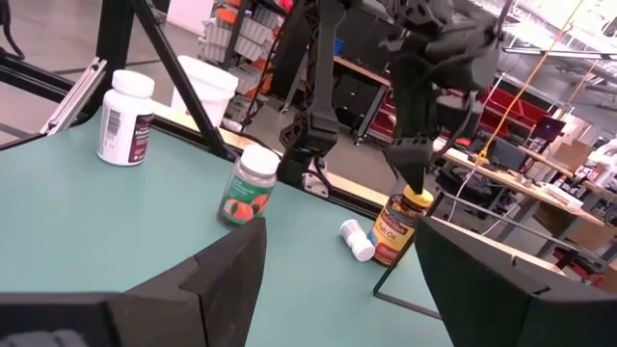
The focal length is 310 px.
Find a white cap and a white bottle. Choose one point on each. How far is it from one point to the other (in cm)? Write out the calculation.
White cap: pixel (131, 83), depth: about 42.3 cm
White bottle: pixel (127, 120), depth: about 43.0 cm
Difference in the image plane: about 5.0 cm
Depth difference = 43.0 - 42.3 = 0.7 cm
Distance = sqrt(difference in the image plane^2 + depth difference^2) = sqrt(5.0^2 + 0.7^2) = 5.0 cm
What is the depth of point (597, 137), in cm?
384.5
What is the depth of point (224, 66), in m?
2.55
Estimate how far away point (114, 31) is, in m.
0.50
